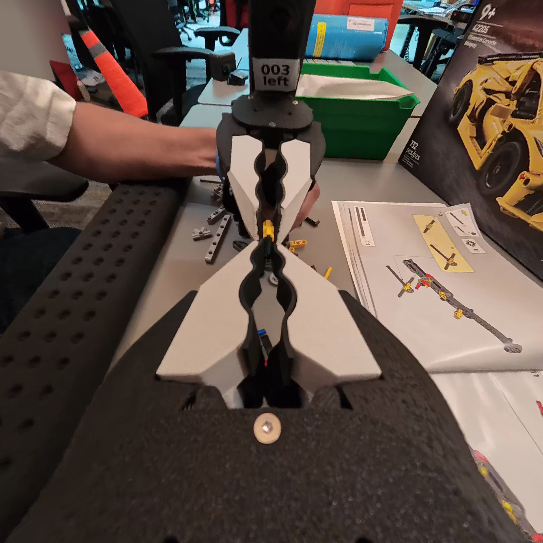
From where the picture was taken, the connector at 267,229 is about 15.4 cm away.
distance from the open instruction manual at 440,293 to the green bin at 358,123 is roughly 32.0 cm
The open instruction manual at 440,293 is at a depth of 26.0 cm.
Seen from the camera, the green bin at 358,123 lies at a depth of 39.9 cm.
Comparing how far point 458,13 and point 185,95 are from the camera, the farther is point 458,13.
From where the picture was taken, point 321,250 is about 30.6 cm away.
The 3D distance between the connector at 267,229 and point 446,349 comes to 20.5 cm.
